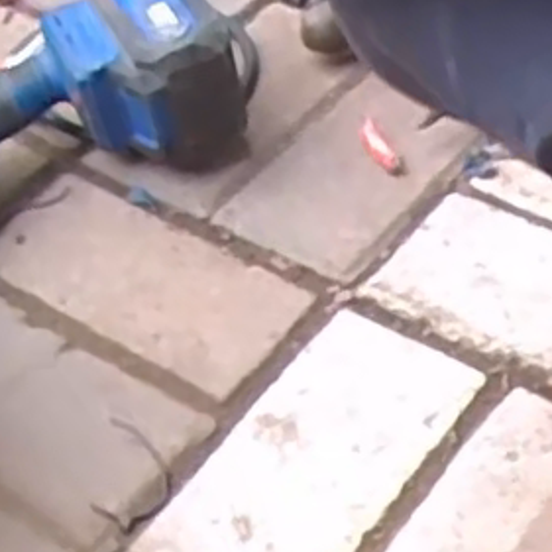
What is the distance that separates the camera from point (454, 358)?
0.599 metres

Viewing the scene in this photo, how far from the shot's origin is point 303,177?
685 mm

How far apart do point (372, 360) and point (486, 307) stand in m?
0.065

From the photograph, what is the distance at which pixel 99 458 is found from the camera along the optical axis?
1.855ft

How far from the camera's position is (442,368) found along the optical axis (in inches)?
23.45

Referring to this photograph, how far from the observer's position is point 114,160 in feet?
2.296

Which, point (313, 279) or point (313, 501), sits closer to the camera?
point (313, 501)

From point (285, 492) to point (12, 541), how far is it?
0.411 feet

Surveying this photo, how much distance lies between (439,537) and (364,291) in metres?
0.152

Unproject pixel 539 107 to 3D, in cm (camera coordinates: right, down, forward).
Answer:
(7.9, -5.0, 37.2)

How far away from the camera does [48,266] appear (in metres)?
0.660

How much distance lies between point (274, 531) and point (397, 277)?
0.161 m

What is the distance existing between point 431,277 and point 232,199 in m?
0.123

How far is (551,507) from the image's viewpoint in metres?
0.532

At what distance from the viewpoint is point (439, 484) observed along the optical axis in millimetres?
547

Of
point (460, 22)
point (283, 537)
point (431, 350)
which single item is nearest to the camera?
point (460, 22)

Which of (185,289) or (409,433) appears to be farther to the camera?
(185,289)

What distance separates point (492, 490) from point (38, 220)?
300 mm

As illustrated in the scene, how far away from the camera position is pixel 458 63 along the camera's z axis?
38.3 cm

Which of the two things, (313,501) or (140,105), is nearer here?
(313,501)

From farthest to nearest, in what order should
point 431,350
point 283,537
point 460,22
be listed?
point 431,350 > point 283,537 > point 460,22

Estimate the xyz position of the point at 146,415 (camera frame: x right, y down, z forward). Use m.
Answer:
(-0.062, 0.067, 0.581)

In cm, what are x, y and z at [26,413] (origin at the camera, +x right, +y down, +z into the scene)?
(-12.1, 6.6, 58.4)
